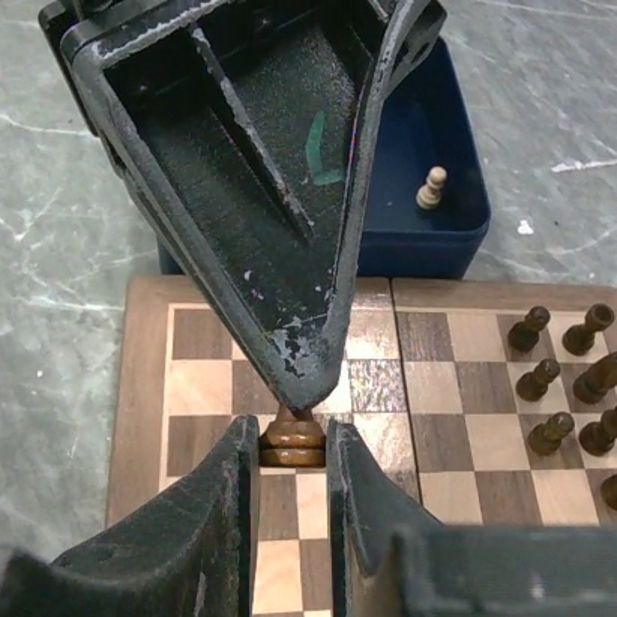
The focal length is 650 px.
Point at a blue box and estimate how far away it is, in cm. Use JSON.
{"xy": [421, 243], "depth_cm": 35.2}
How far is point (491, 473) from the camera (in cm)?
32.1
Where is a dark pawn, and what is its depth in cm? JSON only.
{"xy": [580, 337], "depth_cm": 35.5}
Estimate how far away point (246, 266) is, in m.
0.139
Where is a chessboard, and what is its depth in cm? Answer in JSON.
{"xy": [430, 401], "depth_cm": 33.6}
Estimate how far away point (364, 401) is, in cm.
33.1
